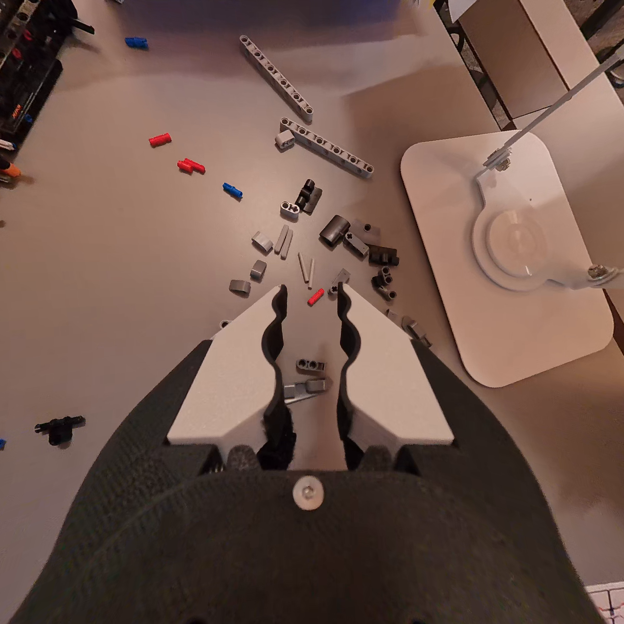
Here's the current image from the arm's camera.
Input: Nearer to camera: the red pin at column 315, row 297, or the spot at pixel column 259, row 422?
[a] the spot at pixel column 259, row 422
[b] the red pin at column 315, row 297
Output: [a]
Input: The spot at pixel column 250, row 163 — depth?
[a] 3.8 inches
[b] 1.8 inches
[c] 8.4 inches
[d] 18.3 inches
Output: [c]
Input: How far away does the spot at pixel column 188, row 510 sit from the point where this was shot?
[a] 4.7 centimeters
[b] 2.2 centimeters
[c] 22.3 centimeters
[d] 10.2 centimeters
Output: [a]
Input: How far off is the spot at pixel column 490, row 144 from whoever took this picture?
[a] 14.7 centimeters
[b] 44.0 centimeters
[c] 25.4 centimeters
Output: [c]
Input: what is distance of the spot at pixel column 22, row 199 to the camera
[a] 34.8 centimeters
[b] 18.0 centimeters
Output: [b]
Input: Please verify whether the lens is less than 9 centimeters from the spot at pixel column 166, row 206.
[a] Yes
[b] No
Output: [b]
